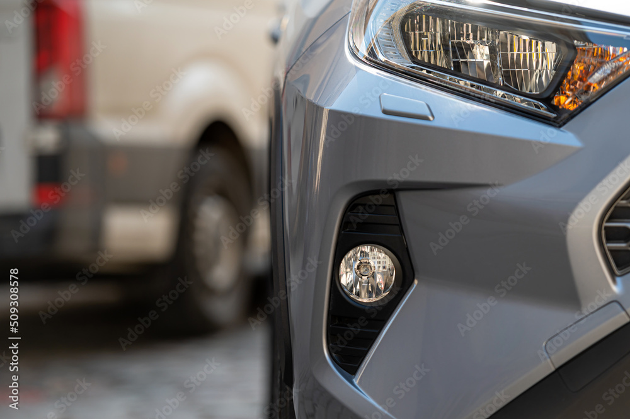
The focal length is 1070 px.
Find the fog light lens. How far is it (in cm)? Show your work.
Location: (366, 273)
Endpoints: (363, 302), (370, 244)
Span in the image = √((370 - 363)² + (302 - 244)²) = 58 px
Actual span ≈ 9.5 cm
Depth = focal length × actual span / span in the image = 1070 × 9.5 / 58 = 175.3 cm
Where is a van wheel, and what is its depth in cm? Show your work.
Location: (212, 246)
Endpoints: (207, 331), (220, 148)
Span in the image = √((220 - 207)² + (331 - 148)²) = 183 px
Actual span ≈ 62.4 cm
Depth = focal length × actual span / span in the image = 1070 × 62.4 / 183 = 364.9 cm
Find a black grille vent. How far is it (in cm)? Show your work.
Location: (348, 312)
Endpoints: (347, 372), (382, 194)
Span in the image = √((382 - 347)² + (372 - 194)²) = 181 px
Actual span ≈ 29.1 cm
Depth = focal length × actual span / span in the image = 1070 × 29.1 / 181 = 172.0 cm
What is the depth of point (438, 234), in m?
1.670
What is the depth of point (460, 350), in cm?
164.5
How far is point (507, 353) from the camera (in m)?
1.628
